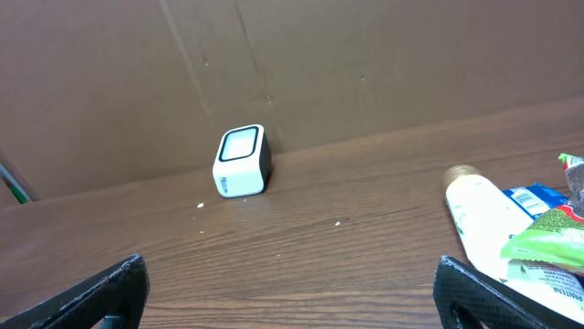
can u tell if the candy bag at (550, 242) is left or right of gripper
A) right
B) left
A)
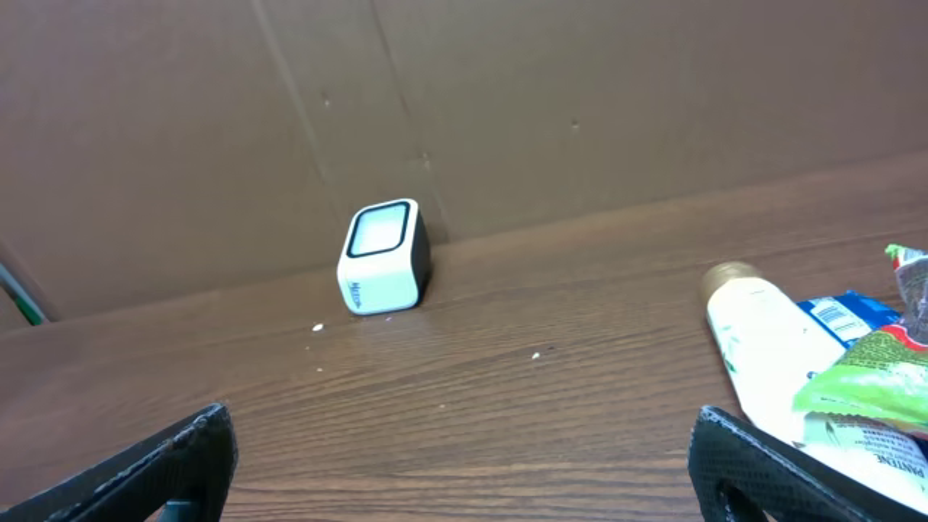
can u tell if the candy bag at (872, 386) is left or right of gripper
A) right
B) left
A)
